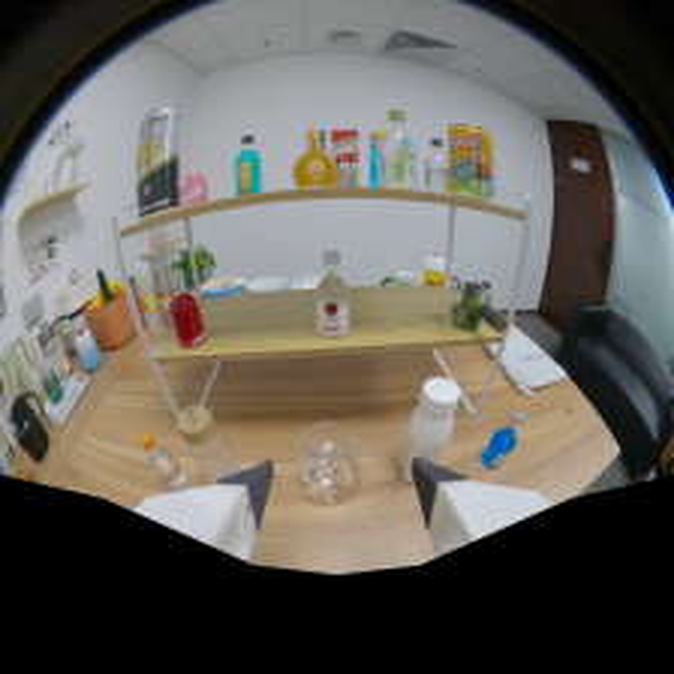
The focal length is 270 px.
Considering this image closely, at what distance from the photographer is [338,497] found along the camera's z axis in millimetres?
273

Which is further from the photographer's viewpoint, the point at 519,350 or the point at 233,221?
the point at 233,221

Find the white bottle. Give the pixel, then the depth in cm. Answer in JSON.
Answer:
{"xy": [434, 419], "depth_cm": 24.0}

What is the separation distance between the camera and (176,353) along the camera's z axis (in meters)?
0.288

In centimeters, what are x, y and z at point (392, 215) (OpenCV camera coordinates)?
(44.6, -99.6, 191.9)

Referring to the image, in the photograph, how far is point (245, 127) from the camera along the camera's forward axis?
143.1cm

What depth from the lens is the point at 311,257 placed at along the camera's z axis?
2.060 metres

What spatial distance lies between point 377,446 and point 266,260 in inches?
77.36

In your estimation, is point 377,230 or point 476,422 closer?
point 476,422

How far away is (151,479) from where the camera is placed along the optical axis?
0.276 meters

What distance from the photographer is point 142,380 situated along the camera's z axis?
18.85 inches

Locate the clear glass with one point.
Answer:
[326, 461]

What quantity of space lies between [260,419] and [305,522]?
0.633ft

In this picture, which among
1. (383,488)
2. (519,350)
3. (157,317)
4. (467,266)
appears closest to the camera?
(383,488)

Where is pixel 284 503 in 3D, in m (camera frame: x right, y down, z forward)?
(-0.066, 0.207, 0.278)

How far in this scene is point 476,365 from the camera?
51.7 centimetres

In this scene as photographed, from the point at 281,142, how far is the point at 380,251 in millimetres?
1213

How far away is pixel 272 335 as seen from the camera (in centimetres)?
32.3

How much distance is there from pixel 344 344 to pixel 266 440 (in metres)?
0.201
